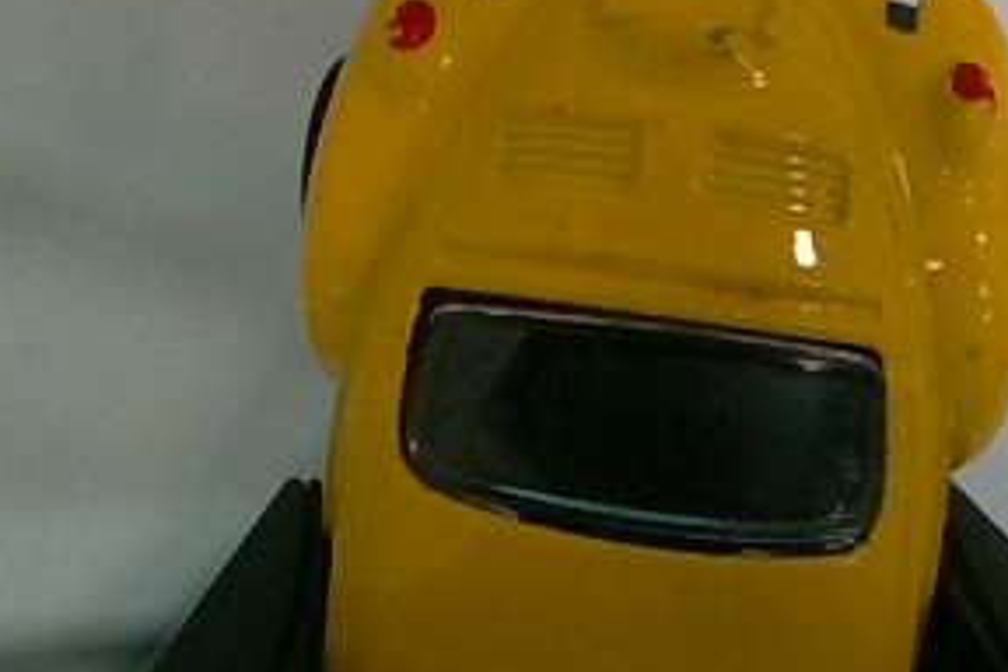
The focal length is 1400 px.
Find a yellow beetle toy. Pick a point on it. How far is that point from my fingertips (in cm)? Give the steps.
Where the fingertips would meet: pixel (583, 489), depth ≈ 10.2 cm
Yellow beetle toy: pixel (656, 460), depth ≈ 7.7 cm
Ahead = object depth - fingertip depth = 7.7 - 10.2 = -2.5 cm
Right of the fingertips ≈ 0.2 cm
Down from the fingertips ≈ -0.7 cm
Distance = sqrt(ahead^2 + right^2 + down^2) = sqrt((-2.5)^2 + 0.2^2 + (-0.7)^2) = 2.6 cm
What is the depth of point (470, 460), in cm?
7.9
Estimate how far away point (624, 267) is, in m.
0.079
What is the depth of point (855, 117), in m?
0.082
